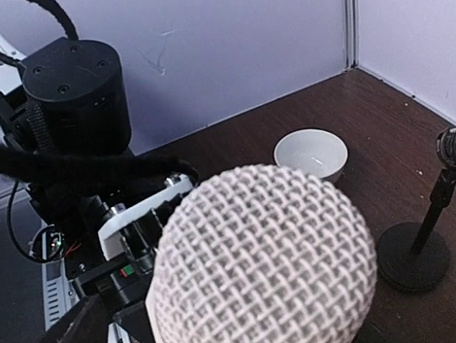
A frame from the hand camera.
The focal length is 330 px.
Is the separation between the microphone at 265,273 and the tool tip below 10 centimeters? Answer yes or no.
Yes.

